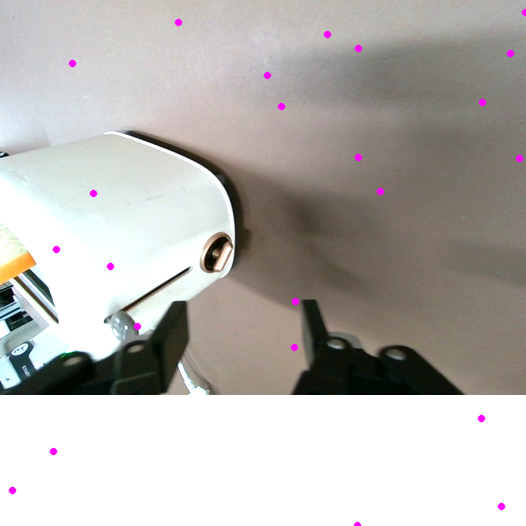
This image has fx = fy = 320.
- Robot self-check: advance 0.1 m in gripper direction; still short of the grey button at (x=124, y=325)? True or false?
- False.
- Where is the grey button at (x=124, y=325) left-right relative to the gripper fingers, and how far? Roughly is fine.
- 0.08 m to the left.
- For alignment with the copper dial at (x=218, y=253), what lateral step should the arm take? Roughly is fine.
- 0.04 m to the left.
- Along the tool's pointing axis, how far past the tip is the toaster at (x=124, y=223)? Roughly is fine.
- 0.08 m.
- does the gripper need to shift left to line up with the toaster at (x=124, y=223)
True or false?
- True.
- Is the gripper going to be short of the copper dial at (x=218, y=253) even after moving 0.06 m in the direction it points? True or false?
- True.
